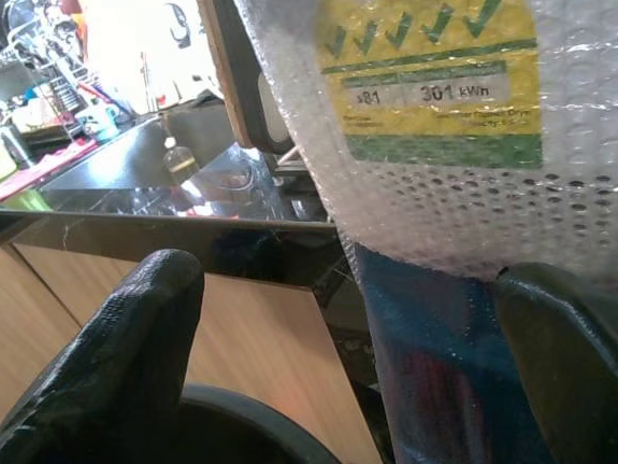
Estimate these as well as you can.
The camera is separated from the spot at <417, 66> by 0.139 metres.
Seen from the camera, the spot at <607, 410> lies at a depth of 0.065 metres.
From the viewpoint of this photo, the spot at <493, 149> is 0.144 metres away.
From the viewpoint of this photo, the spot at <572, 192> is 0.140 metres away.
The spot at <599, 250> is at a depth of 0.151 metres.
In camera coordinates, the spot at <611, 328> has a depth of 0.067 metres.
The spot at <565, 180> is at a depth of 0.138 metres.
